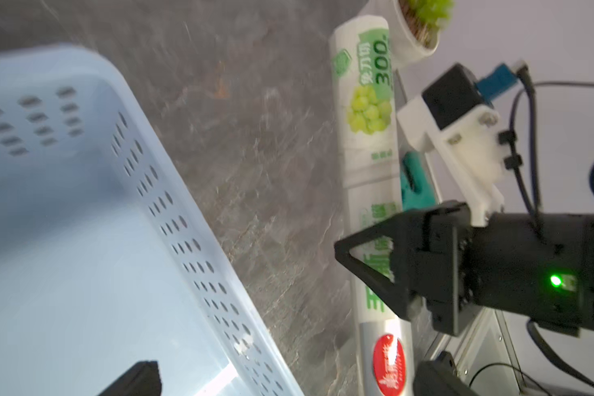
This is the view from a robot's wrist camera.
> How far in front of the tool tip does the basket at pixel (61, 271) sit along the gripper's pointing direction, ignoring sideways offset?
Around 3.2 inches.
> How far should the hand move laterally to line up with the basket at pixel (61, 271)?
5.6 inches left.
